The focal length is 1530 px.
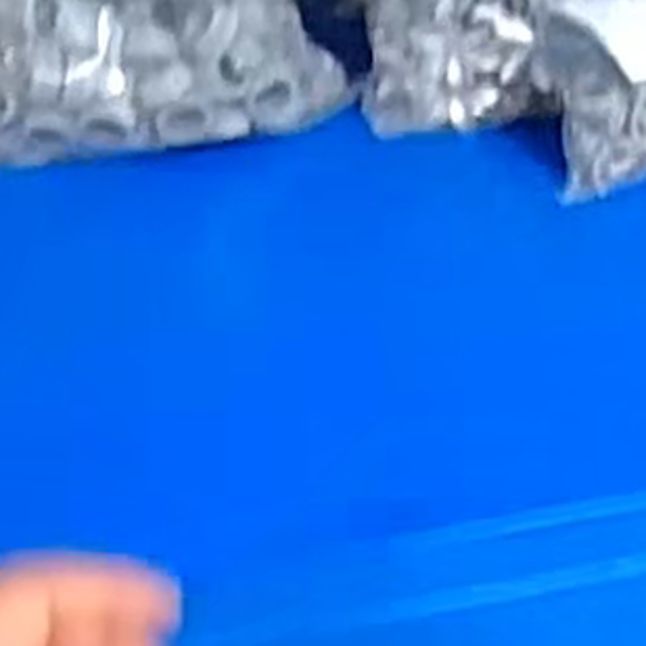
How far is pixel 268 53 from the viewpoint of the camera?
1.941 ft

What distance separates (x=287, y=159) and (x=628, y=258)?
159 mm

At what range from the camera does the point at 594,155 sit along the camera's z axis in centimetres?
57.0

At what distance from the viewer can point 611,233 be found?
0.688 m

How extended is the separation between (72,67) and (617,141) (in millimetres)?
204

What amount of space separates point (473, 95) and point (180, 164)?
0.141 metres

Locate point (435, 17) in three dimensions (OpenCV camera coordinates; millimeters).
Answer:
(44, -119, 597)

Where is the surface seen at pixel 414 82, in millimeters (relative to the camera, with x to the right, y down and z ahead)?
(37, -96, 612)

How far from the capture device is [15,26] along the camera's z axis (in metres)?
0.584

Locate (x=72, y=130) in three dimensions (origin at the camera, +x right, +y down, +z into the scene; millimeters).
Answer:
(-97, -74, 583)

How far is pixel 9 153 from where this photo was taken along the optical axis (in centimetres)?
60.5

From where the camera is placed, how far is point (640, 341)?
2.348 feet

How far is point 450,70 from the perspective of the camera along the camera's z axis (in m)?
0.600

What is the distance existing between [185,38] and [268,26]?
0.034 metres

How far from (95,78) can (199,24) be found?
0.147ft

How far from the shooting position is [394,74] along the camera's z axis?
0.616 meters

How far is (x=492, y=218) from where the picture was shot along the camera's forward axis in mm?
699
